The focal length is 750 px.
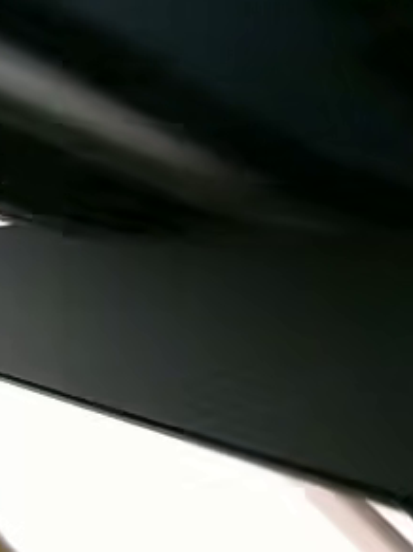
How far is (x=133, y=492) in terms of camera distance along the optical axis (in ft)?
1.495

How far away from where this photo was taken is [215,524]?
18.32 inches

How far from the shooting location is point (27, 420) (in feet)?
1.506

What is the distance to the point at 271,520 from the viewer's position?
492mm

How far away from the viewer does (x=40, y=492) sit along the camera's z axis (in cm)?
42.3

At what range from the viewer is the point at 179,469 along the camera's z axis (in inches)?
19.22

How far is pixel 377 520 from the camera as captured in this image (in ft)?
1.774

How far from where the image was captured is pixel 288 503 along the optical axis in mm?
511

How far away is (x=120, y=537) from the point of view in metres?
0.425
